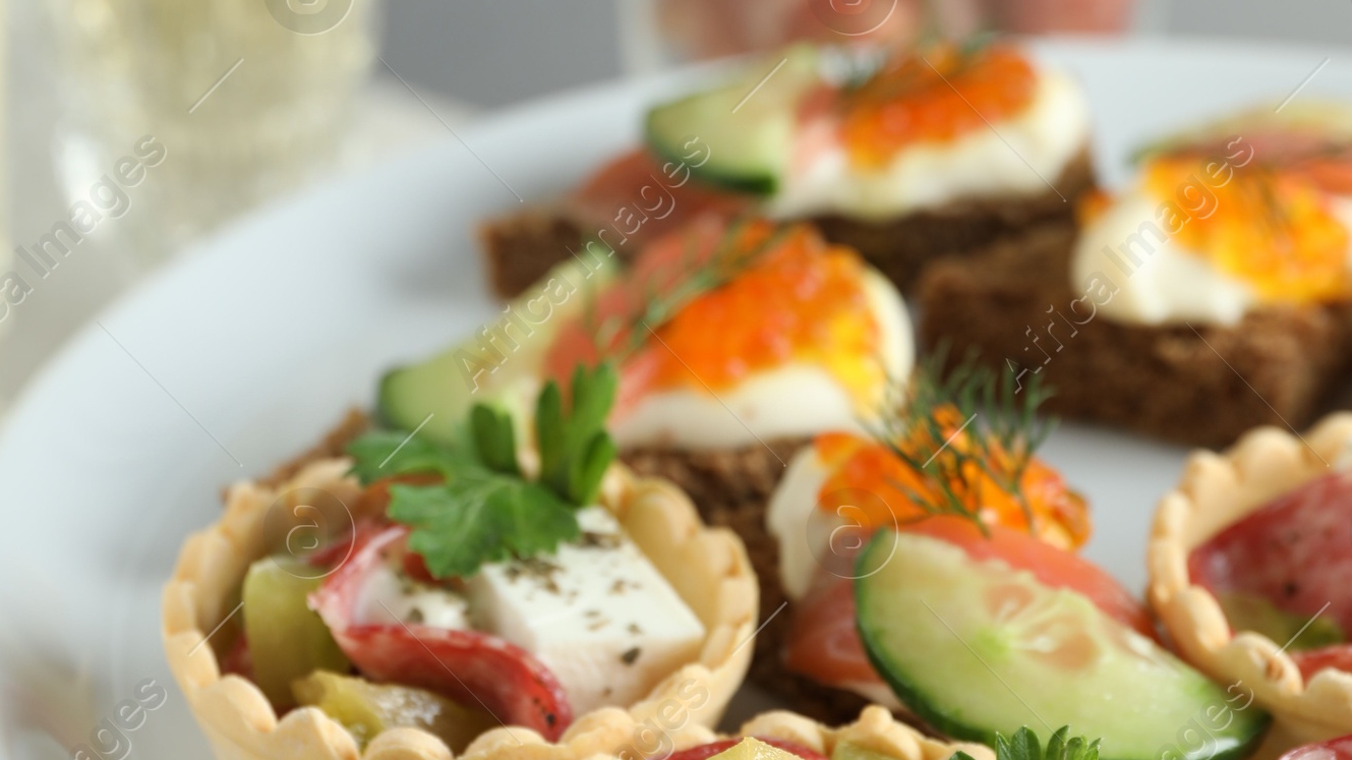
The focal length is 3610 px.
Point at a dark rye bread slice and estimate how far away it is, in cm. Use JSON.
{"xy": [871, 238], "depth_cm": 41.8}
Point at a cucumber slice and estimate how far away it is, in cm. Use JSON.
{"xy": [1042, 667], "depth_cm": 31.8}
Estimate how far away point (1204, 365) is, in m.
0.38
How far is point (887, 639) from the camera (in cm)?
32.1
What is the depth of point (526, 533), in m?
0.33
